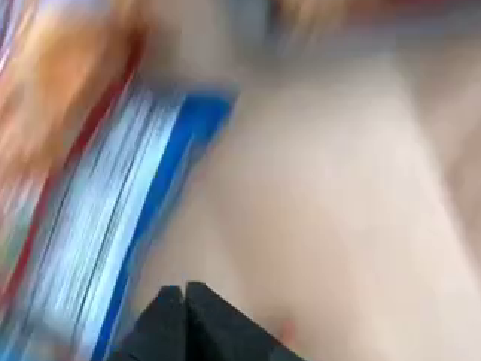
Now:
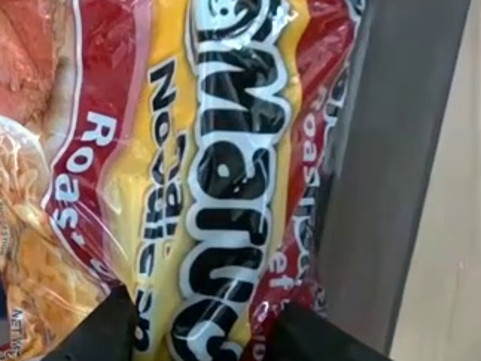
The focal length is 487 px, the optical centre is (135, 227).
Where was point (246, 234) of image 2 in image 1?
out of view
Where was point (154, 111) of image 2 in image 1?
out of view
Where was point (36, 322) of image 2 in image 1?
out of view
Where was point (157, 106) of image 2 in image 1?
out of view
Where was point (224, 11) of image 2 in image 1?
out of view
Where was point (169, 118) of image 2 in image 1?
out of view
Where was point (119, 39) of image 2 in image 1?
out of view
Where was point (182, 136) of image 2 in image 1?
out of view
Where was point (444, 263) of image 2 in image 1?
out of view
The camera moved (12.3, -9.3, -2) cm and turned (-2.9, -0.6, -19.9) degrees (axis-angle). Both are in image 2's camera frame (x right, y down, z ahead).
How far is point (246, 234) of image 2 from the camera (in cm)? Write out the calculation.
In image 1: out of view, so can't triangulate
Depth: about 8.1 cm
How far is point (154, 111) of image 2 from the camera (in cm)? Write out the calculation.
In image 1: out of view, so can't triangulate
Depth: about 9.2 cm
